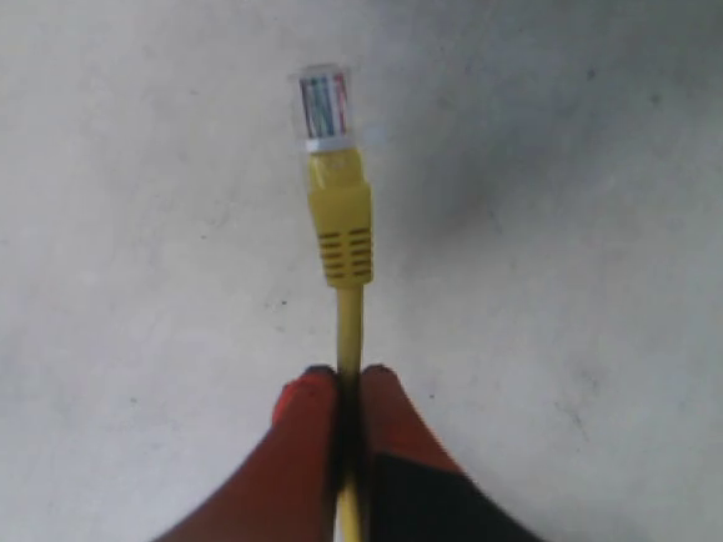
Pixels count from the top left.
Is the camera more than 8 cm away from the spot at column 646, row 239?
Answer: Yes.
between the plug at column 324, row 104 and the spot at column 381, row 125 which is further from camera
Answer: The spot at column 381, row 125.
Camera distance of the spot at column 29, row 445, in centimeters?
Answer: 16.4 cm.
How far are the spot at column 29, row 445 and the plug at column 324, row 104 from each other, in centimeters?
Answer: 12.7 cm.
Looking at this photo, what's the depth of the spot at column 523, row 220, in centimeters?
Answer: 16.5 cm.
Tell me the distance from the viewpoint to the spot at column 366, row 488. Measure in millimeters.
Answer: 90 mm.
